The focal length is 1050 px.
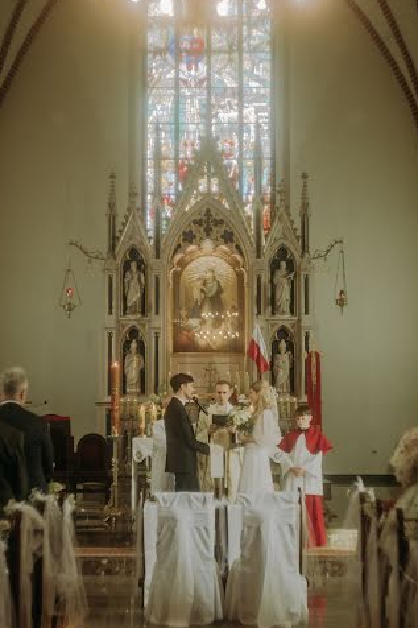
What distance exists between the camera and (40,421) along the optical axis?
23.1 feet

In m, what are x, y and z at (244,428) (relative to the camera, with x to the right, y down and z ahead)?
(0.38, 1.20, 11.10)

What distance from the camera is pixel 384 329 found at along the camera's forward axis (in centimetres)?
1923

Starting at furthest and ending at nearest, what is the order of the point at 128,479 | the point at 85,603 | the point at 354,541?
1. the point at 128,479
2. the point at 354,541
3. the point at 85,603

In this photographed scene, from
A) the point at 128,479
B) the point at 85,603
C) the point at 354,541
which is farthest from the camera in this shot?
the point at 128,479

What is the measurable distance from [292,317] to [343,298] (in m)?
1.01

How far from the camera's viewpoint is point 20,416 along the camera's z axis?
7008 mm

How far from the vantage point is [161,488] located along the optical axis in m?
12.7

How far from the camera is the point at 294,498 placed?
28.1 ft

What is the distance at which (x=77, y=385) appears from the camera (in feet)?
62.5

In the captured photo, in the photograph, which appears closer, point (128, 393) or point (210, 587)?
point (210, 587)

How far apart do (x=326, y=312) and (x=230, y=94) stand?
454 centimetres

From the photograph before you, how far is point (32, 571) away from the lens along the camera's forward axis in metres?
6.51

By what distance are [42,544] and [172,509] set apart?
5.58 feet

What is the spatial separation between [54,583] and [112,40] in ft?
46.9

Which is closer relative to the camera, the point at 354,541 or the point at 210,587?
the point at 210,587

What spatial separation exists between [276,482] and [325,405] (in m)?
2.74

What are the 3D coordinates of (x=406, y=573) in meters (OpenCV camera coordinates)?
(1.11, 1.45, 5.89)

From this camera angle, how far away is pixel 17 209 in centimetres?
1948

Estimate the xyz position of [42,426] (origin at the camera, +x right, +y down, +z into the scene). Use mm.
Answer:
(-1114, 756, 7061)

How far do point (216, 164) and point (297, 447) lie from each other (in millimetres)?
6564

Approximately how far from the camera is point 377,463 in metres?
19.1

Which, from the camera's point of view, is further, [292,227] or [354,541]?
[292,227]
